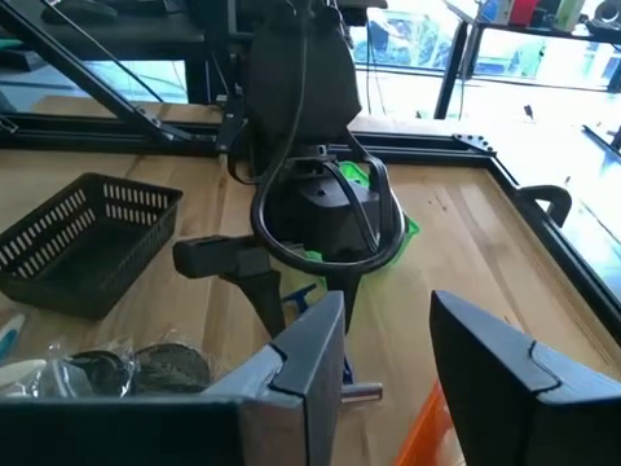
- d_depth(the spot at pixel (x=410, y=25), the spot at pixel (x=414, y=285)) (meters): 2.661
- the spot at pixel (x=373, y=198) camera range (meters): 0.260
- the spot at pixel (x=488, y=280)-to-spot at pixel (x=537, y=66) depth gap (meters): 2.773
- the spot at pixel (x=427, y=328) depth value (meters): 0.399
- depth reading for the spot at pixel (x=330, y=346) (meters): 0.076
